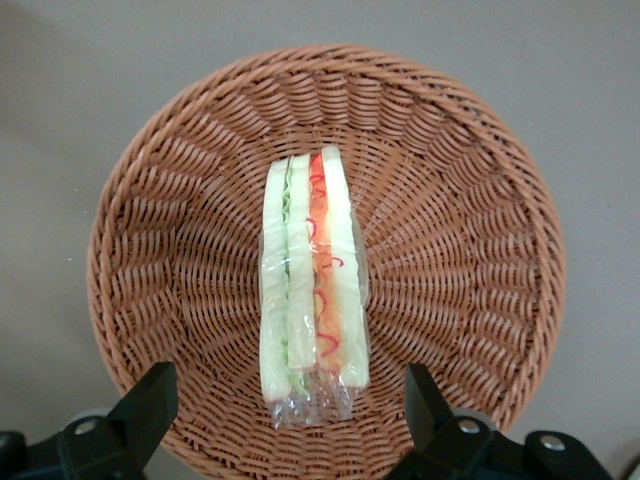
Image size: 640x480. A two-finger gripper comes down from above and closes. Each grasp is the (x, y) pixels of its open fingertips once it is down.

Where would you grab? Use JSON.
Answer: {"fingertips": [[239, 279], [385, 261]]}

